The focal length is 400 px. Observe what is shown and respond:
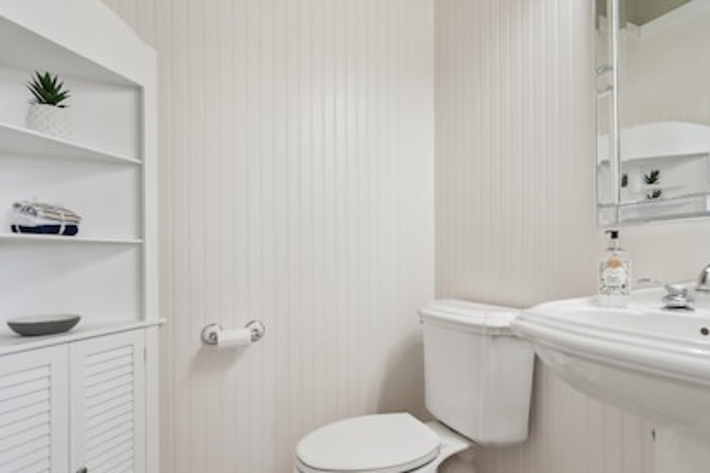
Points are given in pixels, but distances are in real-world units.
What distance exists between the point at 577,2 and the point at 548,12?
0.33 feet

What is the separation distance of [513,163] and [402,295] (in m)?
0.71

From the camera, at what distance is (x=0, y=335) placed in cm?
107

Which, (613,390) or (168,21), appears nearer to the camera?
(613,390)

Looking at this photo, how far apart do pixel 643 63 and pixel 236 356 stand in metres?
1.57

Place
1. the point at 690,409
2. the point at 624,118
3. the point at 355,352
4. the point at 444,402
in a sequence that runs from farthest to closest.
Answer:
the point at 355,352 → the point at 444,402 → the point at 624,118 → the point at 690,409

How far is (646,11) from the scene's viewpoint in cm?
110

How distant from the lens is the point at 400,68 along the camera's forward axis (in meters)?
1.81

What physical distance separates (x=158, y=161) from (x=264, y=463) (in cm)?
115

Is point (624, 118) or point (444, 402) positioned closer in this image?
point (624, 118)

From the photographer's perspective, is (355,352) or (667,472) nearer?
(667,472)

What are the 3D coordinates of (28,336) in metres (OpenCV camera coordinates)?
(-0.81, 0.26, 1.02)

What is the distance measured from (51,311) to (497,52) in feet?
5.64

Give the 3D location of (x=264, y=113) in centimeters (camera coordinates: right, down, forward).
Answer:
(-34, -46, 155)

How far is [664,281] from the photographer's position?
0.99 metres

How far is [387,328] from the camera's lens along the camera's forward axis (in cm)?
172

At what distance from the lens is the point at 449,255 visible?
1.73m

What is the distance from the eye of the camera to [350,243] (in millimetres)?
1669

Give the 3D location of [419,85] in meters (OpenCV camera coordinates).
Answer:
(0.30, -0.68, 1.85)

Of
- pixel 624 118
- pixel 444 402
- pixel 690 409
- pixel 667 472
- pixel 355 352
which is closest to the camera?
pixel 690 409

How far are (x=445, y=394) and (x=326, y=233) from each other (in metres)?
0.76

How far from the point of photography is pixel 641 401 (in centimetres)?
61

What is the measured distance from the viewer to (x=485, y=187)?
155cm
